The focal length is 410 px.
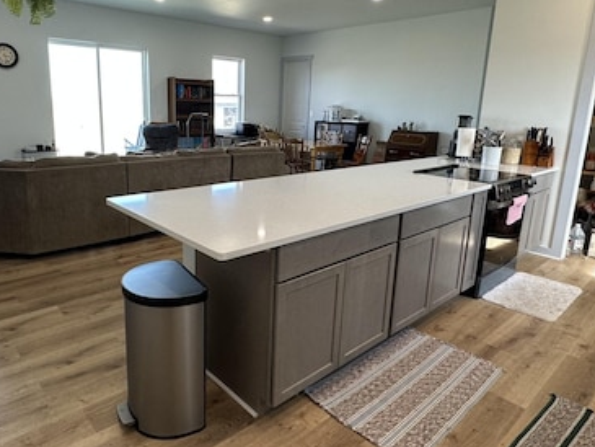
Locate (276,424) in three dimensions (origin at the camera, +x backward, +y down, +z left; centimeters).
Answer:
(-189, 89, 11)

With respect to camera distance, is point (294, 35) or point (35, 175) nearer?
point (35, 175)

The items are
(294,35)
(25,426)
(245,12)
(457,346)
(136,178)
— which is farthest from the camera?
(294,35)

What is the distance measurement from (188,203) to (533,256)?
3.62m

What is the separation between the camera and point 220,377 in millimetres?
2050

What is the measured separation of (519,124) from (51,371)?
428cm

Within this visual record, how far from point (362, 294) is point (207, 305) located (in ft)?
2.50

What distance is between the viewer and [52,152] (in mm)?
6024

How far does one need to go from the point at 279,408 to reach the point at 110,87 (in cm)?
648

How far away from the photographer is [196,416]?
5.82ft

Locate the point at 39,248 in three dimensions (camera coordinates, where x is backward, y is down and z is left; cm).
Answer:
(-343, 22, 230)

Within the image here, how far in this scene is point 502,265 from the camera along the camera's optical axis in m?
3.45

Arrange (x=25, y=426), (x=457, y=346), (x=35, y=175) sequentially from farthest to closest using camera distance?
1. (x=35, y=175)
2. (x=457, y=346)
3. (x=25, y=426)

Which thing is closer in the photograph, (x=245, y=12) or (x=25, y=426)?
(x=25, y=426)

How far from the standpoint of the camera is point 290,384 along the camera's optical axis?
1.87 meters

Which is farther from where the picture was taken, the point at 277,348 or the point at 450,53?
the point at 450,53

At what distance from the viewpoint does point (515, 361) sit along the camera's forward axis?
8.25 ft

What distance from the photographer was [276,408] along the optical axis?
1985mm

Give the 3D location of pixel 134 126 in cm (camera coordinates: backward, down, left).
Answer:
(-709, -178, 300)

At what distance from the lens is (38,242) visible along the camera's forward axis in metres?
3.40

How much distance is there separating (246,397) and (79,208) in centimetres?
261

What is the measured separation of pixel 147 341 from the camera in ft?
5.31

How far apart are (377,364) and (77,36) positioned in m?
6.52
